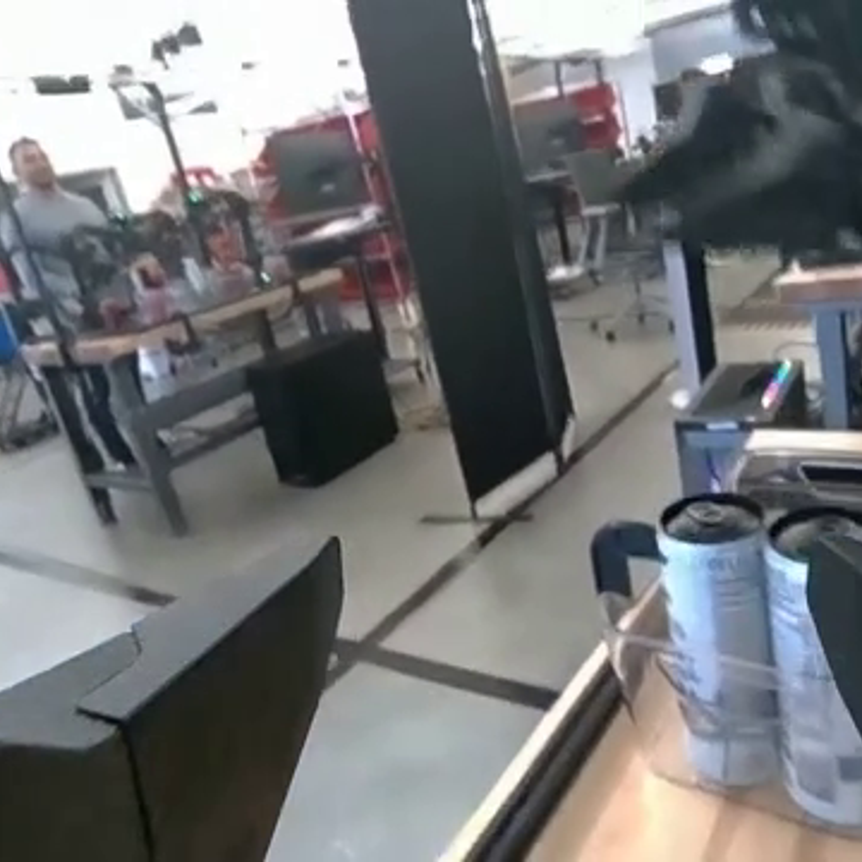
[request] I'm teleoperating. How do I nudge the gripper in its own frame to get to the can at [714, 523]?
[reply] right by 0.090 m, down by 0.119 m and forward by 0.258 m
